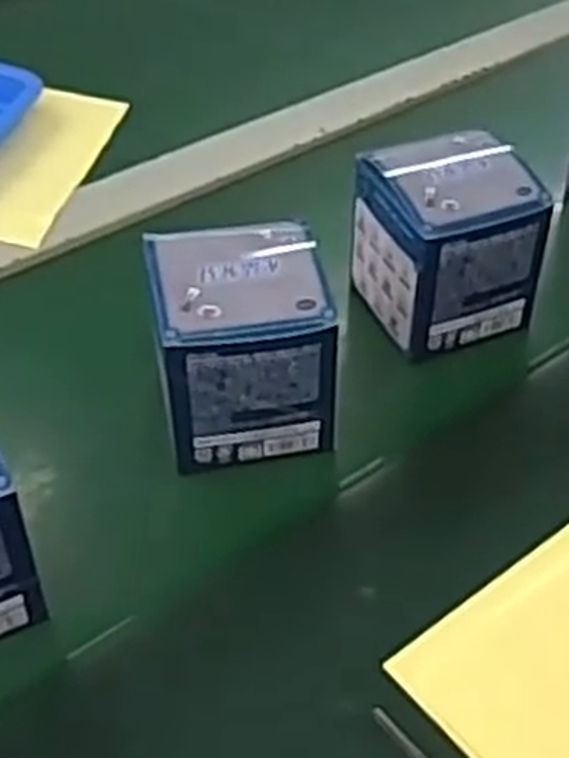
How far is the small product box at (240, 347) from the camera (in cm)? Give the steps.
Opposite edges: (233, 225), (264, 461)
True span ≈ 12.0 cm
Span in pixels = √((264 - 233)² + (461 - 225)²) = 238 px
Focal length ≈ 1080 px
Distance from the camera = focal length × true span / span in pixels = 1080 × 12.0 / 238 = 54.5 cm
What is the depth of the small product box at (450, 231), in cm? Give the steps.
Opposite edges: (450, 132), (450, 350)
True span ≈ 12.5 cm
Span in pixels = 350 - 132 = 218 px
Distance from the camera = focal length × true span / span in pixels = 1080 × 12.5 / 218 = 61.9 cm
